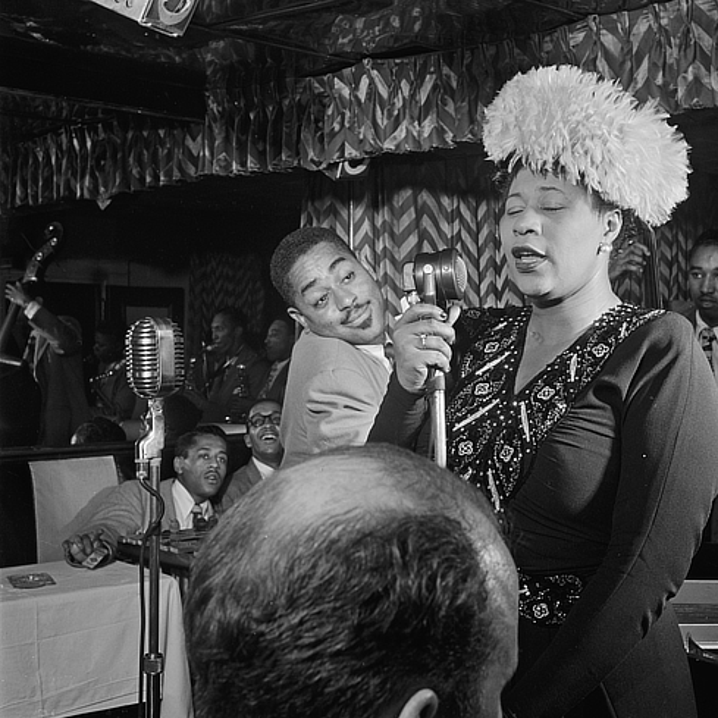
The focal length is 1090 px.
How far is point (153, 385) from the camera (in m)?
1.96
